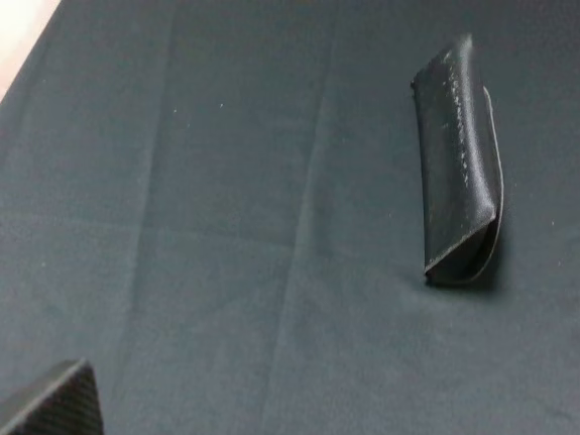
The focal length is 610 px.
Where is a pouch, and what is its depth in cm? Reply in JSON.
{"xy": [459, 167], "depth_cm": 39.4}
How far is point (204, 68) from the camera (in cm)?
49.9
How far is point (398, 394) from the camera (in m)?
0.382
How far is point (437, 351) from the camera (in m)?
0.398
